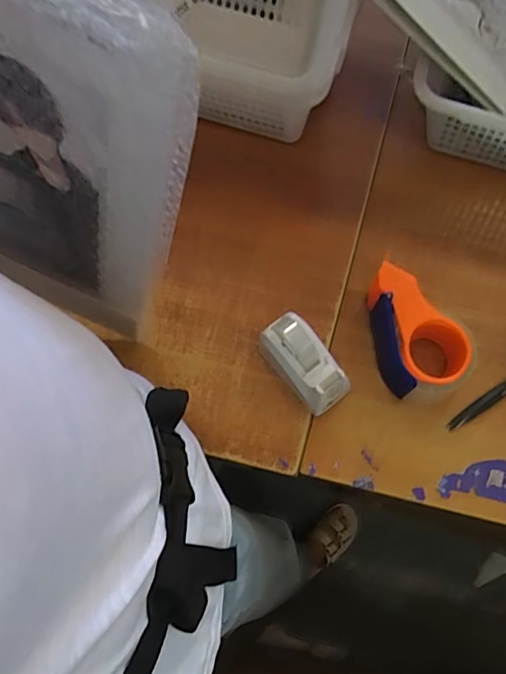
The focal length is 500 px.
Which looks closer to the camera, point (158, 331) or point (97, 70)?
point (97, 70)

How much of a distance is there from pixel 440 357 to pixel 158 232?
0.337 m

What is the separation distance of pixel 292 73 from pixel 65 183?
259mm

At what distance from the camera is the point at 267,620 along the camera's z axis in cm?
116.3

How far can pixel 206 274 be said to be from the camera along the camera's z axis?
667 mm

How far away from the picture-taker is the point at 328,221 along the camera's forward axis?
0.689 meters

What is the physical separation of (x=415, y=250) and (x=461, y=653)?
3.130ft

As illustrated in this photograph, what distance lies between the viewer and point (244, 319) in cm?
62.7

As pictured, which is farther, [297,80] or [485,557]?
[485,557]

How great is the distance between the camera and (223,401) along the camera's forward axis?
1.949 ft

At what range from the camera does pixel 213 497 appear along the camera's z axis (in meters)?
0.426

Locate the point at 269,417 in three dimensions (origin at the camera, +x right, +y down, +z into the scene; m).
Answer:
(0.021, 0.099, 0.580)

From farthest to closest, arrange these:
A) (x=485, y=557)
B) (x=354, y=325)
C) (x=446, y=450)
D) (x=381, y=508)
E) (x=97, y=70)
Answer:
1. (x=485, y=557)
2. (x=381, y=508)
3. (x=354, y=325)
4. (x=446, y=450)
5. (x=97, y=70)

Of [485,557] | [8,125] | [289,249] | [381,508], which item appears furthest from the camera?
[485,557]

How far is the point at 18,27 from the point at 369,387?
1.388 feet

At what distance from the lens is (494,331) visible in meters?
0.599

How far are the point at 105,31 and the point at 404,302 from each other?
363 mm

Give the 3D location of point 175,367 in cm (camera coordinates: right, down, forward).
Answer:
(-8.9, 4.4, 61.5)

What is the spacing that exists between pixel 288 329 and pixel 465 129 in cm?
33.1

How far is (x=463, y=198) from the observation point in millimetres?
670

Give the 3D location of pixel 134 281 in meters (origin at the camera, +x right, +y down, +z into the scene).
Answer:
(-0.106, -0.044, 0.502)

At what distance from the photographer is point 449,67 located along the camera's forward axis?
0.618 metres

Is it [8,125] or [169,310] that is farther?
[169,310]
